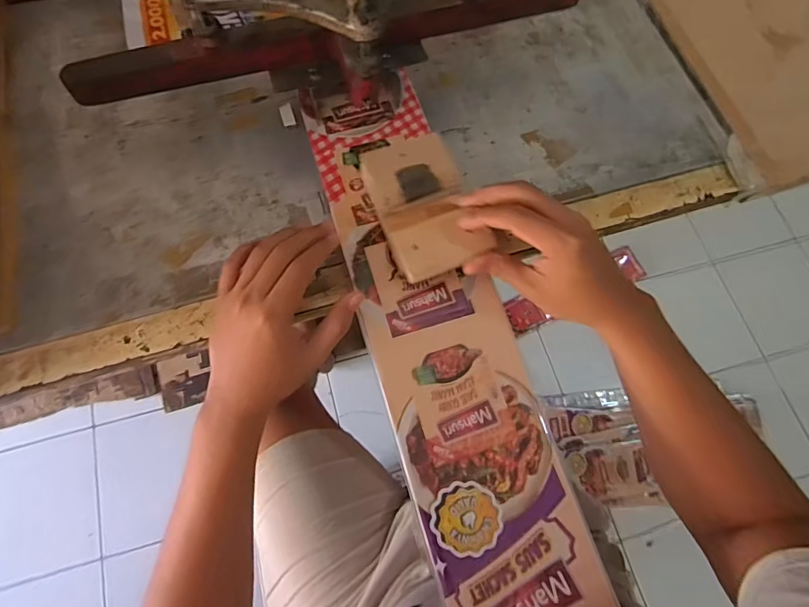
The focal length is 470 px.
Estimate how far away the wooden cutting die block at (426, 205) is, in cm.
41.8
